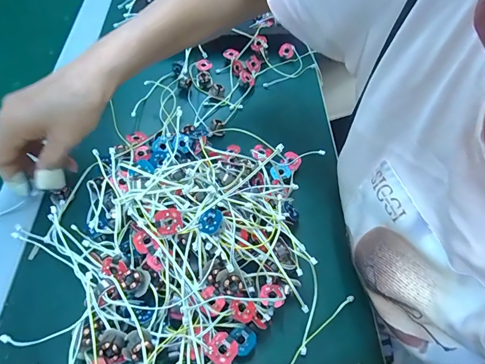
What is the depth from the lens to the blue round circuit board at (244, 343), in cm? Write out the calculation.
Opposite edges: (236, 327), (247, 355)
Real span across the line of sight ~ 2.3 cm
Span in pixels = sqrt((247 - 236)**2 + (355 - 327)**2) = 30 px
Focal length ~ 340 px
Distance from the camera = focal length * real span / span in pixels = 340 * 2.3 / 30 = 26.1 cm
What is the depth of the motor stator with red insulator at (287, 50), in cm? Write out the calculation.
Opposite edges: (286, 42), (286, 59)
Real span across the line of sight ~ 2.3 cm
Span in pixels = 59 - 42 = 17 px
Distance from the camera = focal length * real span / span in pixels = 340 * 2.3 / 17 = 46.0 cm
